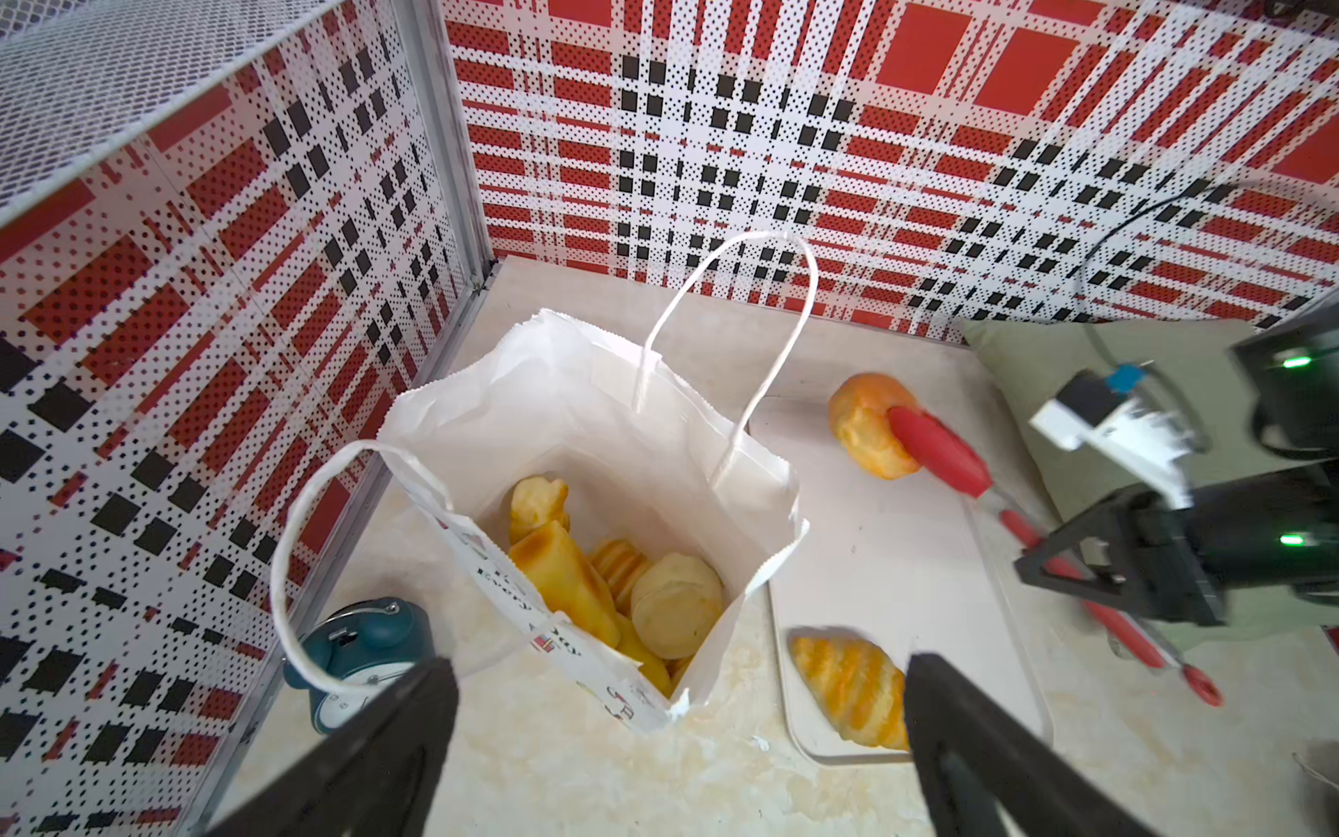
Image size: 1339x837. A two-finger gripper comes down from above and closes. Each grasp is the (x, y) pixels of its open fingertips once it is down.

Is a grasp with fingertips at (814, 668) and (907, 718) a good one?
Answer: No

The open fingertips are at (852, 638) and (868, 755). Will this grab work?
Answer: Yes

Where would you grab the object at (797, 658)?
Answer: [[849, 637], [863, 754]]

